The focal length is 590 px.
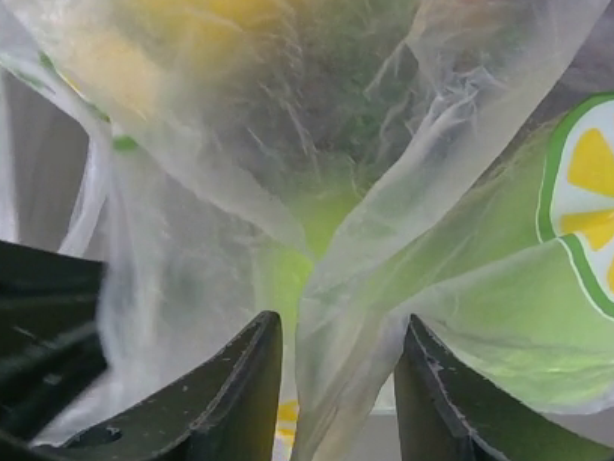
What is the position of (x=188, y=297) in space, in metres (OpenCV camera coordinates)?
(-0.038, 0.022, 0.195)

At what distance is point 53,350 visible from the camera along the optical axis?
0.158m

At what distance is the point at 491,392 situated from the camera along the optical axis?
91 millimetres

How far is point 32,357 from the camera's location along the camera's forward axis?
15.2 cm

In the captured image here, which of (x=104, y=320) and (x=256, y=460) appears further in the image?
(x=104, y=320)

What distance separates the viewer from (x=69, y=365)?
0.169 metres

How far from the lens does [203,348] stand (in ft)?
0.640

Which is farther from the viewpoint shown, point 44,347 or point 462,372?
point 44,347

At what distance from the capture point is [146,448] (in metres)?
0.069

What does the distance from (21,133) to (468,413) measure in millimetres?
291

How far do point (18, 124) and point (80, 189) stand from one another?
4.4 centimetres

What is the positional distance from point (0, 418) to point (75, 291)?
3.7cm

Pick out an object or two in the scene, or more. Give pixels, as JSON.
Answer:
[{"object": "green fruit", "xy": [547, 312]}]

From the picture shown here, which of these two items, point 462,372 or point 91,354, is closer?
point 462,372

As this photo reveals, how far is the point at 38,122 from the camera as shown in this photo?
307 mm

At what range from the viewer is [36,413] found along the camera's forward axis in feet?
0.528

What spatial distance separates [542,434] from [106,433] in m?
0.056

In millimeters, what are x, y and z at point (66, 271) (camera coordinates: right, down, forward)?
(-67, 12, 170)
